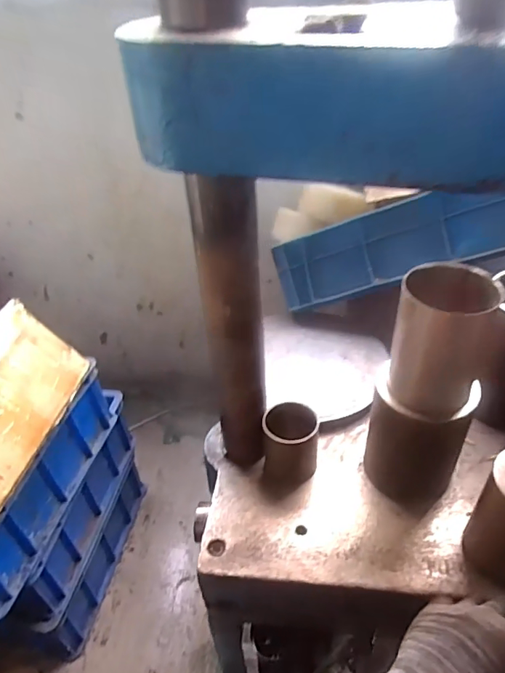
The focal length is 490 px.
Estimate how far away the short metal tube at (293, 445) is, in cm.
62.1
